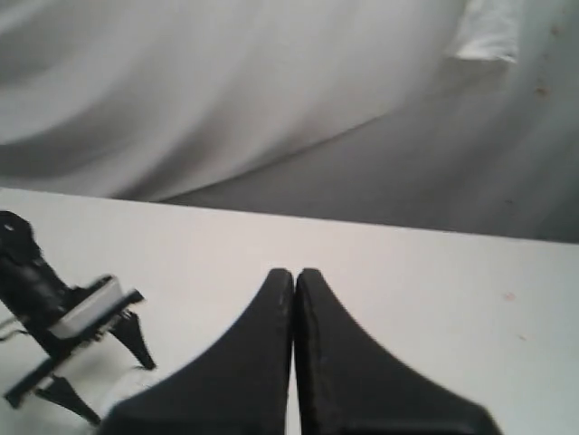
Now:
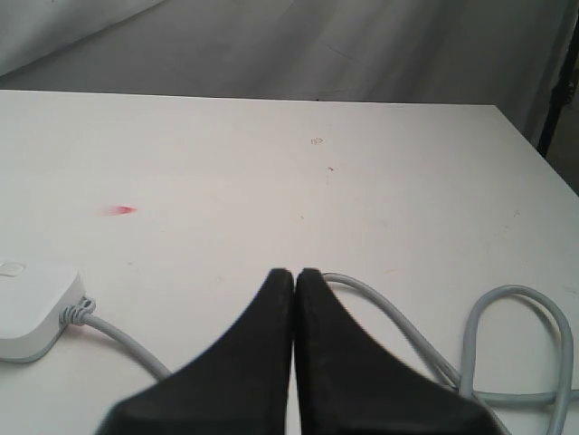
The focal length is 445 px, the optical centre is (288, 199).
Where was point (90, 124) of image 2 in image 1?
[308, 259]
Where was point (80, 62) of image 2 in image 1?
[292, 166]
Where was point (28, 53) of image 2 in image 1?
[254, 160]
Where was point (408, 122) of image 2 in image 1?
out of view
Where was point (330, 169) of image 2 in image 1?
[527, 342]
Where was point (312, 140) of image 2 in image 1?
[508, 298]
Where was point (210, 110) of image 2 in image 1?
[406, 246]
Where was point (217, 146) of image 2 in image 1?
[414, 296]
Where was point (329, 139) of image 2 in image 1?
[526, 297]
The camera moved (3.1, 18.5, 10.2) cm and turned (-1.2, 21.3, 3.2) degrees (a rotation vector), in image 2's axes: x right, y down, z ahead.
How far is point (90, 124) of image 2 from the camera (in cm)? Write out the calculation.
Match in image 1: (308, 259)
Lens distortion: small
Without the rotation = (308, 259) rotated by (1.2, -21.3, -3.2) degrees = (141, 256)
Disparity in y = 256 - 124 = 132 px
Pixels from centre = 256 - 199 = 57 px
Depth = (focal length * move down - pixels from centre * move ahead) / disparity = (445 * 18.5 - 57 * 10.2) / 132 = (8232.5 - 581.4) / 132 = 7651.1 / 132 = 58.0 cm
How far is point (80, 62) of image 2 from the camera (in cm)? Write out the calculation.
Match in image 1: (292, 166)
Lens distortion: small
Without the rotation = (292, 166) rotated by (1.2, -21.3, -3.2) degrees = (117, 159)
Disparity in y = 159 - 62 = 97 px
Pixels from centre = 159 - 199 = -40 px
Depth = (focal length * move down - pixels from centre * move ahead) / disparity = (445 * 18.5 - (-40) * 10.2) / 97 = (8232.5 - (-408)) / 97 = 8640.5 / 97 = 89.1 cm
